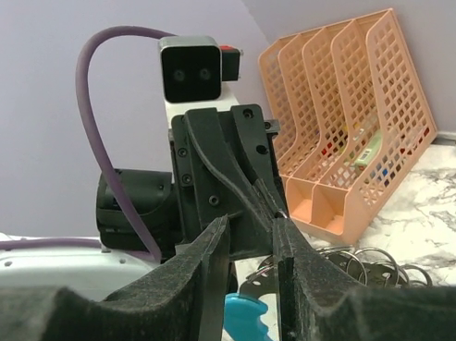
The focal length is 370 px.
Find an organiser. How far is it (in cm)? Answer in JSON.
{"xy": [345, 94], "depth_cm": 68.8}
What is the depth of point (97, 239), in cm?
33.7
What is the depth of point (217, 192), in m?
0.222
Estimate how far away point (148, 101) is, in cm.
74.8
